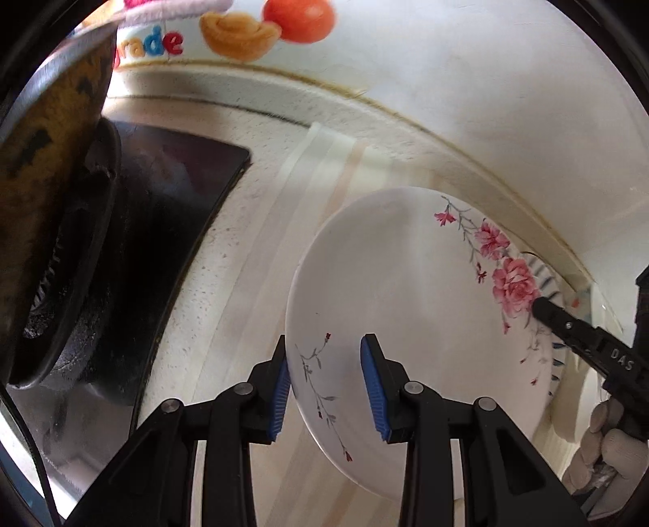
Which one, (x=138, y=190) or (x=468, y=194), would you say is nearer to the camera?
(x=138, y=190)

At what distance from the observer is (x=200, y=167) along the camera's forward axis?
0.22m

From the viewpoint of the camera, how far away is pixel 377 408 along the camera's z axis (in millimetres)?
79

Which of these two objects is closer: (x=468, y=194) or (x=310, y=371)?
(x=310, y=371)

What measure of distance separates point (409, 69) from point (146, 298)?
35.1 centimetres

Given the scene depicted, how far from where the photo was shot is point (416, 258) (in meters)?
0.17

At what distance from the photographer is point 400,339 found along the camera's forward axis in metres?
0.16

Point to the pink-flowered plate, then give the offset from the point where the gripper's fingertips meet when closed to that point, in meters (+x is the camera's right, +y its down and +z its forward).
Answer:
(397,308), offset (0.050, -0.011, 0.036)

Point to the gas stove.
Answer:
[121,251]

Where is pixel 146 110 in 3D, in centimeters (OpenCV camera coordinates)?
(-25.0, -22.7, 22.2)

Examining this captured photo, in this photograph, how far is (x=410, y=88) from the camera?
219mm

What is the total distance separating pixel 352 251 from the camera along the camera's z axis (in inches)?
5.88

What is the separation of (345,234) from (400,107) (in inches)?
8.93

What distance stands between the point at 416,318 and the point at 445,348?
35 millimetres

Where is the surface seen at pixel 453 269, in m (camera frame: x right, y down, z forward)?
(0.098, -0.003, 0.174)

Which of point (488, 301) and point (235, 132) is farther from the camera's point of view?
point (235, 132)

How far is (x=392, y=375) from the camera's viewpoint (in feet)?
0.28

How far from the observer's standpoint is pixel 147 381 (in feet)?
0.53

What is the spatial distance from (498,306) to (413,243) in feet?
0.30
